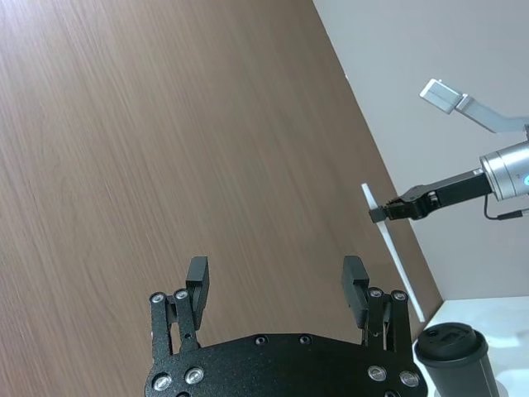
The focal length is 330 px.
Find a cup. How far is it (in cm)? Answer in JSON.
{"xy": [455, 364], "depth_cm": 39.7}
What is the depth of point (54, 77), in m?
0.367
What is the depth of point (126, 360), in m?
0.337
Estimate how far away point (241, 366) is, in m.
0.115
